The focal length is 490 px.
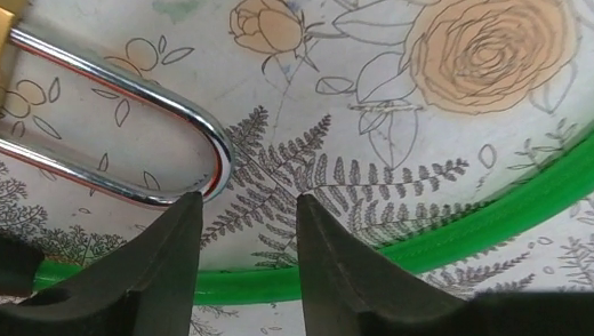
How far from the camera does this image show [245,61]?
0.428 ft

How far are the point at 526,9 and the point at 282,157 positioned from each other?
0.249ft

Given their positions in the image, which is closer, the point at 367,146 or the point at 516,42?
the point at 516,42

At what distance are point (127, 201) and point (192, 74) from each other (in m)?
0.06

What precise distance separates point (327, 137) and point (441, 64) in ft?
0.12

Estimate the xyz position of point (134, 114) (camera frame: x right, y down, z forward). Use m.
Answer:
(-0.049, -0.016, 0.142)

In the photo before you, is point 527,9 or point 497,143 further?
point 497,143

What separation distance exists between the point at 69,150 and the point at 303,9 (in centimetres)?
8.8

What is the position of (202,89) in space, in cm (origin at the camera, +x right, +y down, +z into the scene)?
(-2.7, -2.2, 13.6)

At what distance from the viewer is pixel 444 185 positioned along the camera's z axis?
15.9 cm

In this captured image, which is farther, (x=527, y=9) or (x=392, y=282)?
(x=527, y=9)

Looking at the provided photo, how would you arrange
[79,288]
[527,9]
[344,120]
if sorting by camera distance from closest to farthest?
[79,288] → [527,9] → [344,120]

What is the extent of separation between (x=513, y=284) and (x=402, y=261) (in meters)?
0.05

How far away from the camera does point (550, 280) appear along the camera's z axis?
0.19 meters

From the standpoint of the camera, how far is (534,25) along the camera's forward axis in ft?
0.41

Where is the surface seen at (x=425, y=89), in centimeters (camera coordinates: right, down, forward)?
(3.5, -2.1, 13.6)

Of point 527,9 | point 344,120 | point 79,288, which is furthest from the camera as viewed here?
point 344,120

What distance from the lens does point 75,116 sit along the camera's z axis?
143 millimetres

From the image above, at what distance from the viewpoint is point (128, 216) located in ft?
0.56

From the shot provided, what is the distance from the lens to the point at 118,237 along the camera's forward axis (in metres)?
0.18

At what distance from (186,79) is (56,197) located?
0.07 meters

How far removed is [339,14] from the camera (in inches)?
4.79

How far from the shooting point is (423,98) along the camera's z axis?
0.14 metres
